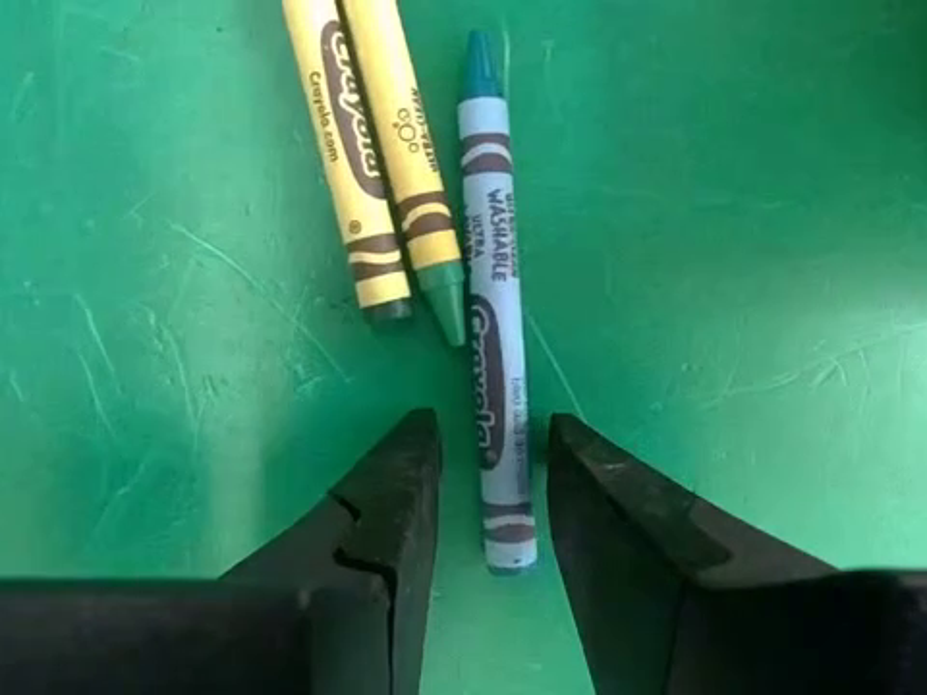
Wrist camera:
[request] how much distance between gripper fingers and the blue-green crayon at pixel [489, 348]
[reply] 2.0cm
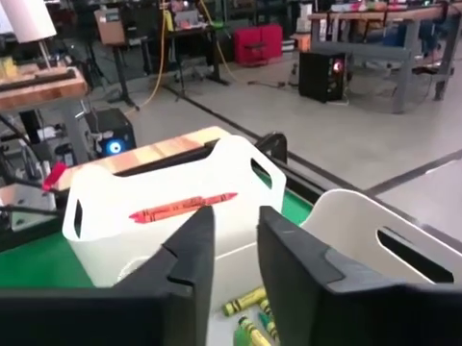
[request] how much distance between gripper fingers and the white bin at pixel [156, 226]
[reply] 15.7cm
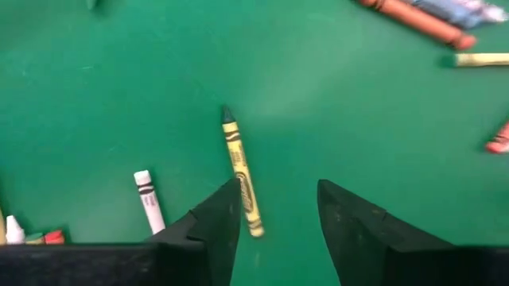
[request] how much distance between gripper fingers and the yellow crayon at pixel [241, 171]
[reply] 5.4cm
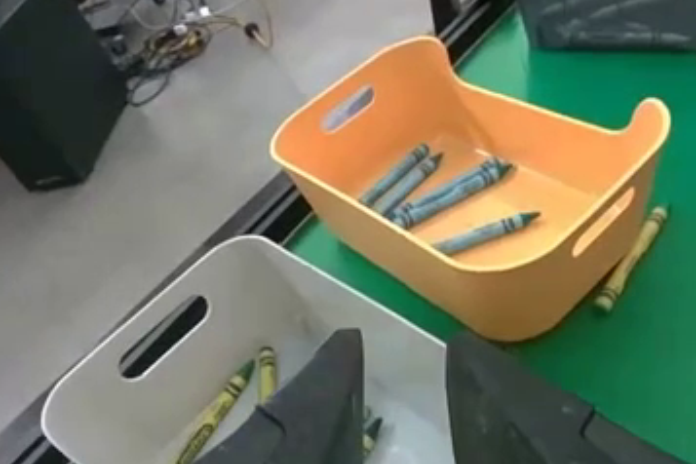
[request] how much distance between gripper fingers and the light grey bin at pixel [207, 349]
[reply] 25.7cm
